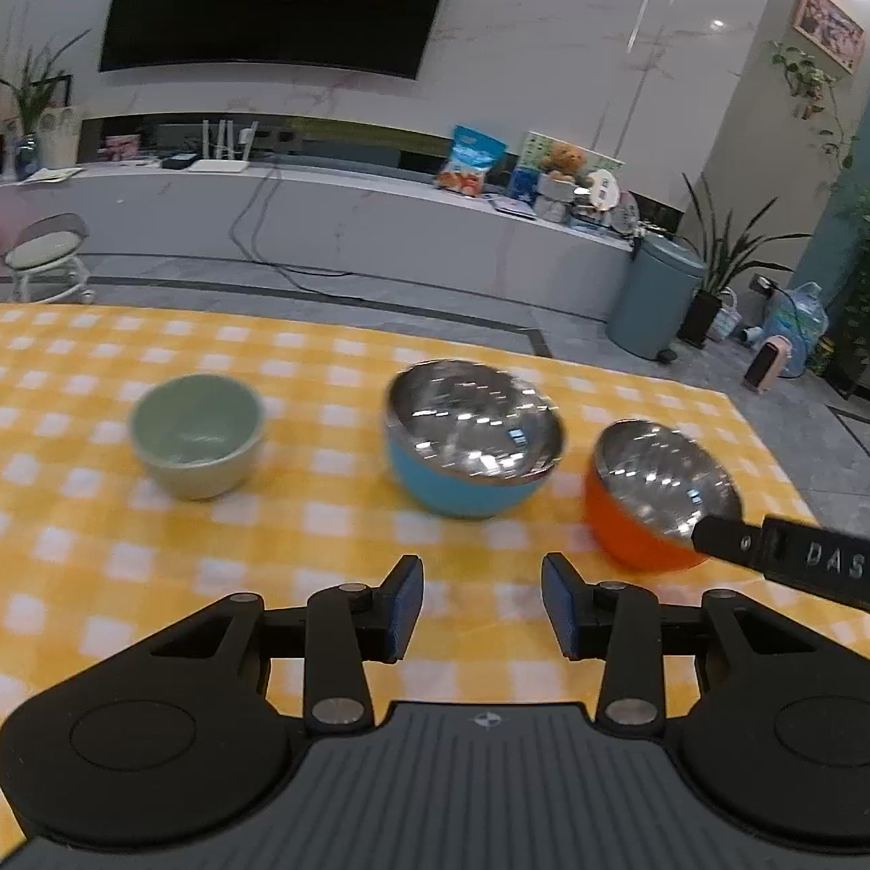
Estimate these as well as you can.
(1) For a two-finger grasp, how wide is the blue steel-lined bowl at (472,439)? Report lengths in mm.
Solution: 127 mm
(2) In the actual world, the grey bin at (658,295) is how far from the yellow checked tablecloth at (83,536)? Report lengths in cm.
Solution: 167.8 cm
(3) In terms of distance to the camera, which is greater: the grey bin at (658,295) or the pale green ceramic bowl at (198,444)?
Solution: the grey bin
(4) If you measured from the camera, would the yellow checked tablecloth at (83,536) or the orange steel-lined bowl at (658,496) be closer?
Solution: the yellow checked tablecloth
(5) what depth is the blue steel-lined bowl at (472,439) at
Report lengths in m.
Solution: 0.374 m
